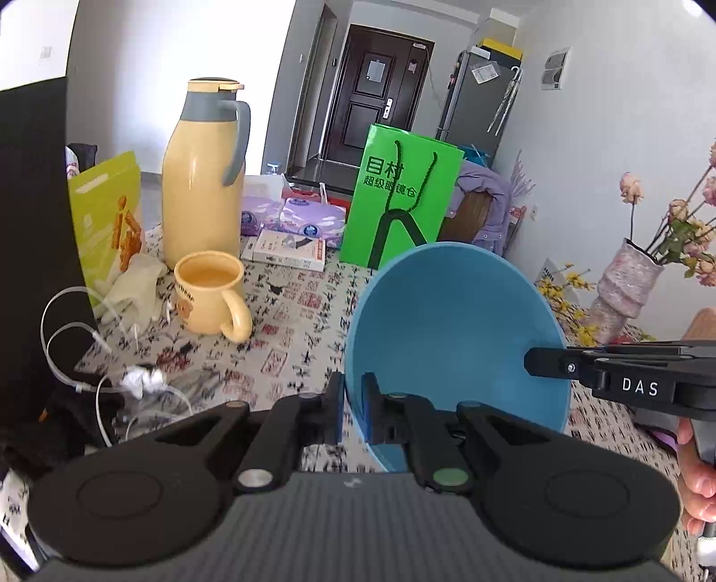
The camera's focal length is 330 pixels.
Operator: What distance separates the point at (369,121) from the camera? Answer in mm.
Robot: 4269 mm
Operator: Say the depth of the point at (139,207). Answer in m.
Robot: 0.461 m
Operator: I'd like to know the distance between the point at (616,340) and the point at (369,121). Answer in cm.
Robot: 450.6 cm
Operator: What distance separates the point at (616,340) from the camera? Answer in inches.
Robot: 24.0 in
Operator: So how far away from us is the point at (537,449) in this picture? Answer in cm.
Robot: 6.2 cm
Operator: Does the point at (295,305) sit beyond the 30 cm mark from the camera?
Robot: yes
